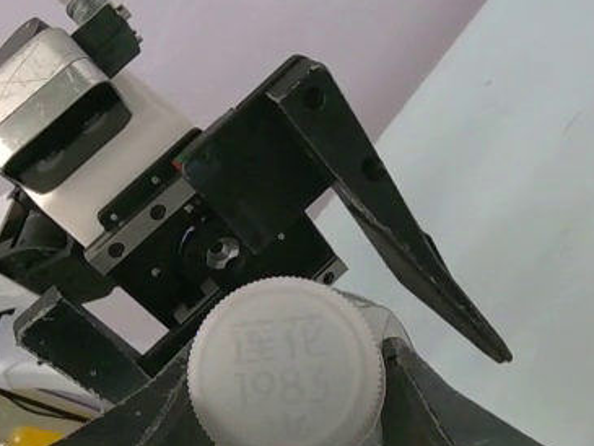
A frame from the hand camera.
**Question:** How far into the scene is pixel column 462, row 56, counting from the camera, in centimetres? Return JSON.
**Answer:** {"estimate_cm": 78.8}

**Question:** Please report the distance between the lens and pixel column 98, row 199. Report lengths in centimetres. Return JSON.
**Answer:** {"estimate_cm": 23.2}

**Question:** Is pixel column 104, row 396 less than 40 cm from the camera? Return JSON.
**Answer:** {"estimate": true}

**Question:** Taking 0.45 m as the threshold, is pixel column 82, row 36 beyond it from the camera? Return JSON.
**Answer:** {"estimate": false}

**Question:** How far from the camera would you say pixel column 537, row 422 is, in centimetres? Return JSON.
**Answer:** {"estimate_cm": 49.1}

